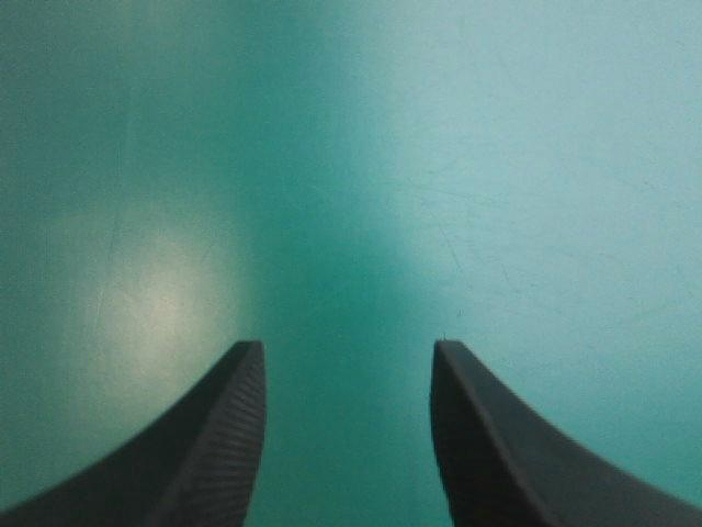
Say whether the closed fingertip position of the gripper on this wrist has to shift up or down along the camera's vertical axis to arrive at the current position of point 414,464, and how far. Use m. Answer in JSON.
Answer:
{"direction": "down", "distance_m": 0.088}

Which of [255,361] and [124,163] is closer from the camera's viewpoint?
[255,361]

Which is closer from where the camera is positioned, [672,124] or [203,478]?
[203,478]

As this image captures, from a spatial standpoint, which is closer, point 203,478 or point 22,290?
point 203,478

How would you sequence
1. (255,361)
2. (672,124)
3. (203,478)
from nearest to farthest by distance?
(203,478) → (255,361) → (672,124)

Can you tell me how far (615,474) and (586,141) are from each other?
24.4 centimetres

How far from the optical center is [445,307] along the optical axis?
0.938ft

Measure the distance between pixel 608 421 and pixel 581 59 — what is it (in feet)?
0.612

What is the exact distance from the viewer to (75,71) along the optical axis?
0.983 feet

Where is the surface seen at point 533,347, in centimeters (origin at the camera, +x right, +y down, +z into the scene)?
(9.7, 5.8, 28.3)

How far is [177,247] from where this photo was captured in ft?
0.967

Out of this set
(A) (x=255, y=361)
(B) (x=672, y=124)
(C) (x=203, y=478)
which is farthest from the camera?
(B) (x=672, y=124)

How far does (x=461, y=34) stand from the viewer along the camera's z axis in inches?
11.30

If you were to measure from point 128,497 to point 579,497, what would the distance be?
0.052 m

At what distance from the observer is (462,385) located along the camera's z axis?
95mm

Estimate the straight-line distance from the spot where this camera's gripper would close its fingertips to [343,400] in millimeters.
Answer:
177

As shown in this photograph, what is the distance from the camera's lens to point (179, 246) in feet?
0.967

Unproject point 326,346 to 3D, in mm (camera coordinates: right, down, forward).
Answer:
(-11, 59, 289)

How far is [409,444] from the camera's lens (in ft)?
0.940

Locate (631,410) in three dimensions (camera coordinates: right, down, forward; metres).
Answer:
(0.145, 0.089, 0.280)

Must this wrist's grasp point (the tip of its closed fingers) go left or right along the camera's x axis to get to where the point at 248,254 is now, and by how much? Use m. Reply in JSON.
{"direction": "left", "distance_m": 0.055}

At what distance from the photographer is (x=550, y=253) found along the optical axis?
0.930 feet

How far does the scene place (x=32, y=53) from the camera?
301 millimetres

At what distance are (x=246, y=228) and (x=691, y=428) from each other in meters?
0.251

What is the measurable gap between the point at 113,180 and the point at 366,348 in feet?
0.541

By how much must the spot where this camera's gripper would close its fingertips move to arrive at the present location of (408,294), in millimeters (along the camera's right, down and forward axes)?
(31, -1, 167)

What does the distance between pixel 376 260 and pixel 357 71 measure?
0.333 ft
